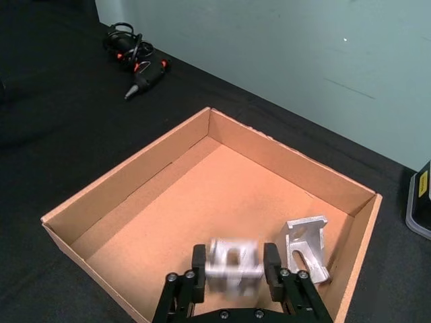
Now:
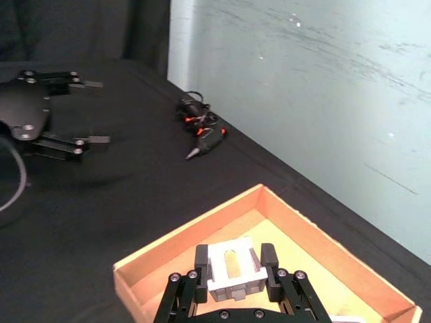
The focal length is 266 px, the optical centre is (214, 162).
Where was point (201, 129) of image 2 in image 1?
[137, 64]
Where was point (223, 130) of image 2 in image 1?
[164, 63]
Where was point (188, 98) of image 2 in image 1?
[114, 31]
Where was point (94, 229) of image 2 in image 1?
[22, 190]
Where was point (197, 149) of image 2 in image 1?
[136, 86]
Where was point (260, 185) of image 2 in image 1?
[207, 108]
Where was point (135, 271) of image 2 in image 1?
[72, 223]
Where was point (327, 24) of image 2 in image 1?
out of view
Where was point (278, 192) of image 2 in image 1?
[231, 114]
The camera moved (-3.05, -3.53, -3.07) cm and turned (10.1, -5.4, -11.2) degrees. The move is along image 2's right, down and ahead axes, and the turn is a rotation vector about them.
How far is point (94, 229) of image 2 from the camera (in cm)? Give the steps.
In image 1: (22, 190)
Lens distortion: small
With the camera's turn undone = (22, 190) rotated by (-10.1, 5.4, 11.2) degrees = (48, 201)
Shift in x = 48 - 94 = -46 px
Pixels from centre = 48 - 214 = -166 px
Depth = (focal length · move right - pixels from centre · move ahead) / shift = (266 · (-3.05) - (-166) · (-3.07)) / (-46) = (-811.3 - 509.62) / (-46) = -1320.92 / (-46) = 28.7 cm
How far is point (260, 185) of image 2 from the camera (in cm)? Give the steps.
In image 1: (207, 108)
Lens distortion: small
With the camera's turn undone = (207, 108) rotated by (-10.1, 5.4, 11.2) degrees = (238, 157)
Shift in y = 157 - 185 = -28 px
Pixels from centre = 157 - 162 = -5 px
Depth = (focal length · move down - pixels from centre · move ahead) / shift = (266 · (-3.53) - (-5) · (-3.07)) / (-28) = (-938.98 - 15.35) / (-28) = -954.33 / (-28) = 34.1 cm
